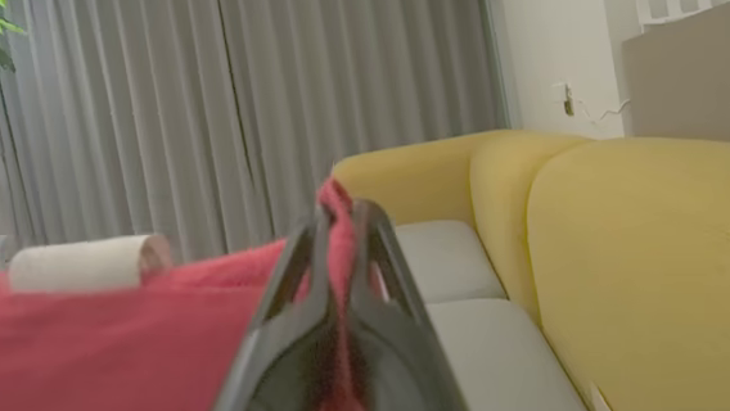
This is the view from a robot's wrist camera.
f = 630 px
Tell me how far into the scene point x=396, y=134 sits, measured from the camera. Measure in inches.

Somewhere near 142.7 inches.

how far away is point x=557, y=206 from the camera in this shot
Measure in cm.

Looks like 112.8 centimetres.

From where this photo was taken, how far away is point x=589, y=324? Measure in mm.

I'd say 961 millimetres.

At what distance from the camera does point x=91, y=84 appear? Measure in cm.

The depth is 369.9 centimetres.

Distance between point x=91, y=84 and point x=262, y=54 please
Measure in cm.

It's about 106.5 centimetres.

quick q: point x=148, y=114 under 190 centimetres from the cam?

No

